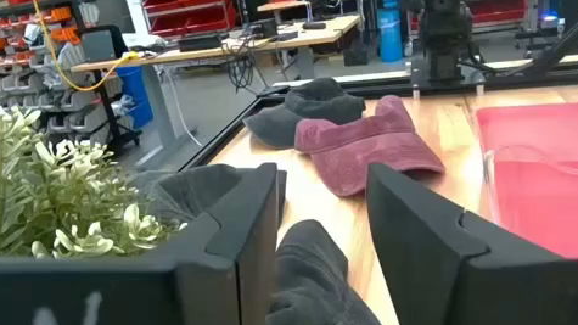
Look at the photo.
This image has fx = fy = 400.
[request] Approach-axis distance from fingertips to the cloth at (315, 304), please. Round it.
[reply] 0.11 m
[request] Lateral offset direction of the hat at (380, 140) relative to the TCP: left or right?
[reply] Right
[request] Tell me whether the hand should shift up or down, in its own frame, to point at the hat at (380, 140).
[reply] Down
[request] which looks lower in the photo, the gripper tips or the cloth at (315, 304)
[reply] The cloth at (315, 304)
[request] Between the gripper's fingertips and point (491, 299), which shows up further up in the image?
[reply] The gripper's fingertips
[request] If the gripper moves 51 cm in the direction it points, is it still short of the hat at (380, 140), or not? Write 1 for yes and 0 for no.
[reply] 0
